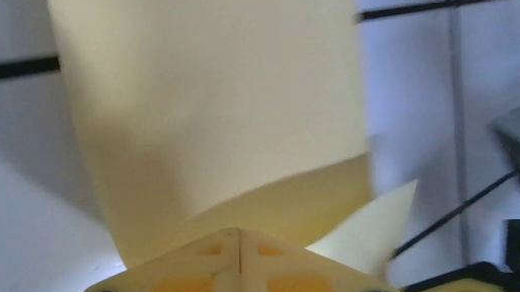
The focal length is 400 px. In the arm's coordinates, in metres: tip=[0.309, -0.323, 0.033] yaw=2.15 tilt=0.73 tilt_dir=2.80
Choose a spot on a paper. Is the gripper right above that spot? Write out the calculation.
Paper: pixel (203, 42)
Spot straight below the gripper: (188, 222)
Offset right in the image ≈ 0.005 m
Offset up in the image ≈ 0.051 m
Image right, in the arm's axes = (cos(yaw), sin(yaw)) = (cos(2.15), sin(2.15)) = (-0.547, 0.837)
Image up, in the arm's axes = (-sin(yaw), cos(yaw)) = (-0.837, -0.547)
Move = offset right · image right + offset up · image up = 0.005 · (-0.547, 0.837) + 0.051 · (-0.837, -0.547) = (-0.045, -0.024) m
New position = tip + move = (0.309, -0.323) + (-0.045, -0.024) = (0.264, -0.347) m
Distance to move = √((-0.045)² + (-0.024)²) = 0.051 m
Lined up (within 0.02 m)? 0.051 ≥ 0.02, so no
